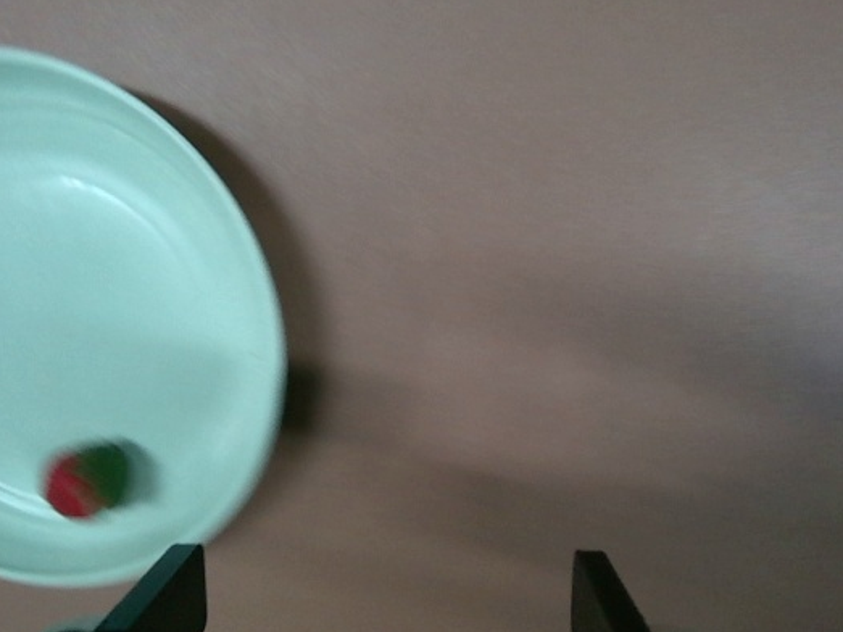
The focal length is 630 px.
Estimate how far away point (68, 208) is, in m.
0.235
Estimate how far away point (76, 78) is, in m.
0.203
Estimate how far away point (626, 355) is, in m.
0.237
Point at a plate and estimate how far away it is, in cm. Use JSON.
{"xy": [102, 212], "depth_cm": 23.4}
